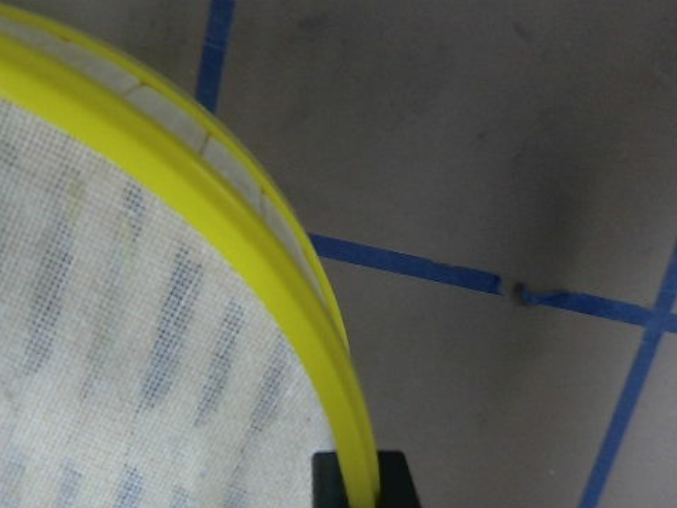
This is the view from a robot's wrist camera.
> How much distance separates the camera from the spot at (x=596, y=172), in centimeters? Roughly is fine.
Looks like 31cm.
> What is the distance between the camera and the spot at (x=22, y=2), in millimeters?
267mm.
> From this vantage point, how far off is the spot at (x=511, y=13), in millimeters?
284mm from the camera.
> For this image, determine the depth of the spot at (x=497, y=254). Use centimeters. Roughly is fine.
Approximately 31cm.
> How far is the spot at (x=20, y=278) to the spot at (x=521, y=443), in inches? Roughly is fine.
The distance is about 11in.
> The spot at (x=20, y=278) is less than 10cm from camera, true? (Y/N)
N
